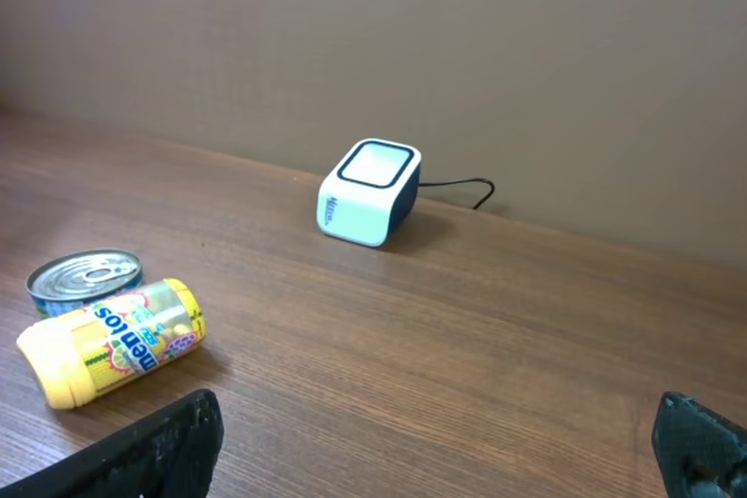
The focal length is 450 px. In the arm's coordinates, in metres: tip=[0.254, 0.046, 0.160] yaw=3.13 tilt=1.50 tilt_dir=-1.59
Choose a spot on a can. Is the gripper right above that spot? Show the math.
Can: at (93, 274)
Where the gripper would land: below the picture
Gap right in the picture ≈ -0.262 m
Gap up in the picture ≈ 0.232 m
Picture right, in the arm's axes = (cos(yaw), sin(yaw)) = (cos(3.13), sin(3.13)) = (-1.000, 0.012)
Picture up, in the arm's axes = (-sin(yaw), cos(yaw)) = (-0.012, -1.000)
Move = gap right × picture right + gap up × picture up = -0.262 × (-1.000, 0.012) + 0.232 × (-0.012, -1.000) = (0.259, -0.235) m
Target = tip + move = (0.254, 0.046) + (0.259, -0.235) = (0.513, -0.189) m
Length of the move = √(0.259² + (-0.235)²) = 0.350 m
Lined up (within 0.02 m)? 0.350 ≥ 0.02, so no
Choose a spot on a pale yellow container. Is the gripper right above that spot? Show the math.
Pale yellow container: at (97, 346)
Where the gripper would land: below the picture
Gap right in the picture ≈ -0.196 m
Gap up in the picture ≈ 0.142 m
Picture right, in the arm's axes = (cos(yaw), sin(yaw)) = (cos(3.13), sin(3.13)) = (-1.000, 0.012)
Picture up, in the arm's axes = (-sin(yaw), cos(yaw)) = (-0.012, -1.000)
Move = gap right × picture right + gap up × picture up = -0.196 × (-1.000, 0.012) + 0.142 × (-0.012, -1.000) = (0.194, -0.144) m
Target = tip + move = (0.254, 0.046) + (0.194, -0.144) = (0.448, -0.098) m
Length of the move = √(0.194² + (-0.144)²) = 0.242 m
Lined up (within 0.02 m)? 0.242 ≥ 0.02, so no
